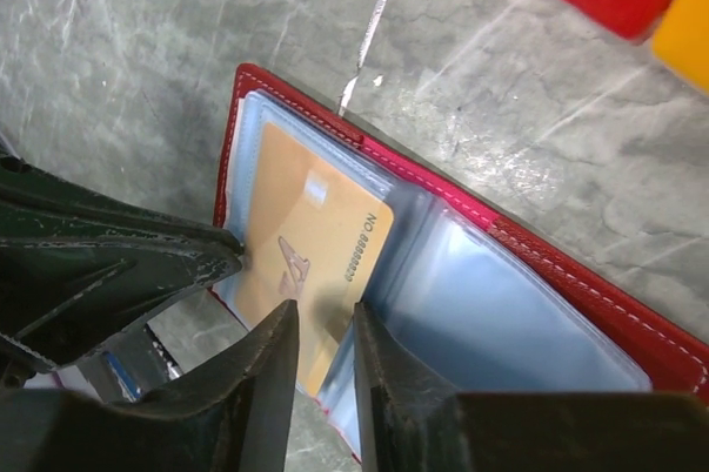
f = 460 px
Question: how far from the red cover at 674,357 are the gripper tips right now
In millimeters, please. A rough figure will do.
Answer: 92 millimeters

